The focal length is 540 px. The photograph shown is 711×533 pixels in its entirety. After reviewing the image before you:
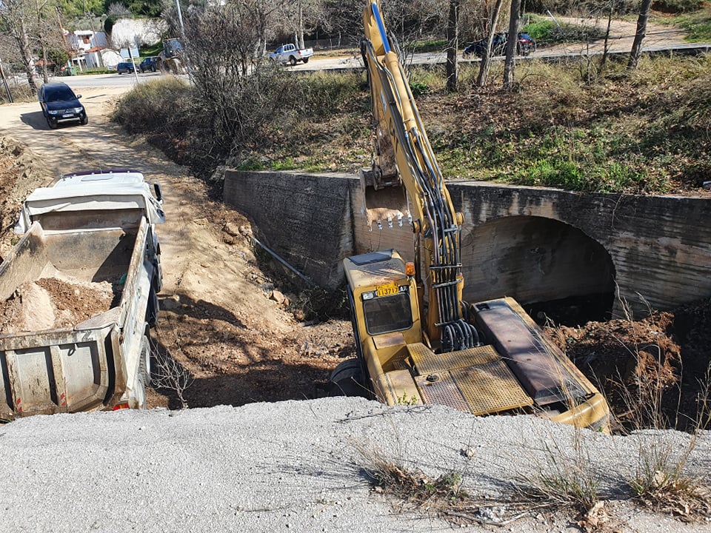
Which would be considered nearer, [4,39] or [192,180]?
[192,180]

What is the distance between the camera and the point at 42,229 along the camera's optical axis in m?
9.70

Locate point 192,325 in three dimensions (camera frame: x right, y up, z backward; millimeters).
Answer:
(-3172, -1144, -10422)

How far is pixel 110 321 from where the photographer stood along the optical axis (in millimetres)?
6246

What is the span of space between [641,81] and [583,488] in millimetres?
12575

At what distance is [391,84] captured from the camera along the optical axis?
6949 mm

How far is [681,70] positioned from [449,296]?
10587mm

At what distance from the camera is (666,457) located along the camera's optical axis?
3.86 m

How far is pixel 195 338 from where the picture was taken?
1007 cm

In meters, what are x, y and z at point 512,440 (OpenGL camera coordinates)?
(1.35, -1.50, -4.62)

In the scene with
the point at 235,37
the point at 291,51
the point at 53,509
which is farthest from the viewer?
the point at 291,51

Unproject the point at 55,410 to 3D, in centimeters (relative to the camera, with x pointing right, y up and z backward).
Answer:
(-338, -162, -605)

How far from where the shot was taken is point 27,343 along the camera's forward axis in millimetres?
5895

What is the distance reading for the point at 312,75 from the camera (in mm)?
19078

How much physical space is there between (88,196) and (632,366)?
31.6 feet

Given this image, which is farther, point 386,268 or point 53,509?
point 386,268

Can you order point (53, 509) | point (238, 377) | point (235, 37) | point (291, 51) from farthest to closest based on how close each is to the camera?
point (291, 51) > point (235, 37) > point (238, 377) > point (53, 509)

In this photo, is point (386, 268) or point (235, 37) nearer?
point (386, 268)

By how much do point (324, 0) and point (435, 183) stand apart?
17.7 metres

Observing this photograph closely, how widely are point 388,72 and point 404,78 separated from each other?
233 mm

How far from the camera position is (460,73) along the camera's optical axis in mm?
17141

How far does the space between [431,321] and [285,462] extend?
298 cm

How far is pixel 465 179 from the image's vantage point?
39.0ft
